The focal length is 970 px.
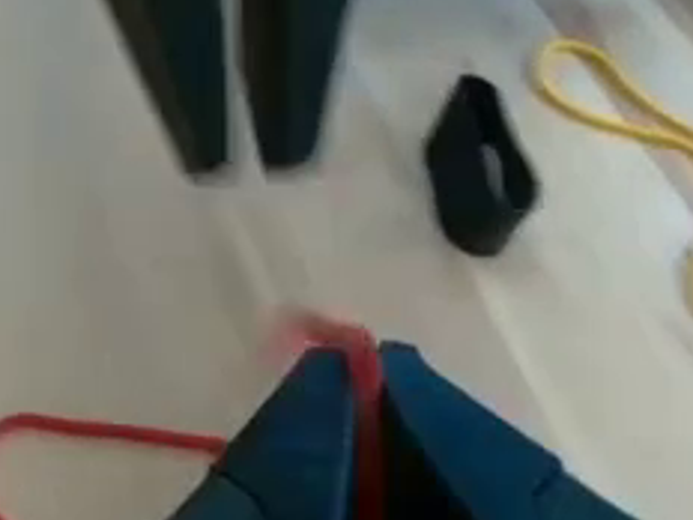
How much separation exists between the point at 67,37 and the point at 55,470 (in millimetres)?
142

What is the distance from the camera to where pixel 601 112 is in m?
0.336

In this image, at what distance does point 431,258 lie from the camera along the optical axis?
27.1 cm

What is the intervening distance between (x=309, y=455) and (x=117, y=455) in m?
0.144

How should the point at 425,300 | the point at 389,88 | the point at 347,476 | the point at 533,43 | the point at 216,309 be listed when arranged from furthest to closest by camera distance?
the point at 533,43 > the point at 389,88 > the point at 425,300 > the point at 216,309 > the point at 347,476

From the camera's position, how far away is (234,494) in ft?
0.226

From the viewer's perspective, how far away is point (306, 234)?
26.4 cm

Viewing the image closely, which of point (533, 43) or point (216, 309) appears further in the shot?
point (533, 43)

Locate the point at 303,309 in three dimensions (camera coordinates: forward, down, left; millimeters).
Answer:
(248, 12, 12)

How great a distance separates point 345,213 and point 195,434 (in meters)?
0.084

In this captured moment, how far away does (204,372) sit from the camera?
0.228m

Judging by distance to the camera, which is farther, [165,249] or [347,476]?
[165,249]

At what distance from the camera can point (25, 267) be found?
0.232 metres

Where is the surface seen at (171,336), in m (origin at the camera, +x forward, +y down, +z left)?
(0.232, 0.018, 0.042)

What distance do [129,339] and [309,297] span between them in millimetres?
48

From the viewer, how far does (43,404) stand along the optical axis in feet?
0.693

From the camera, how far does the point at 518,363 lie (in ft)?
0.843
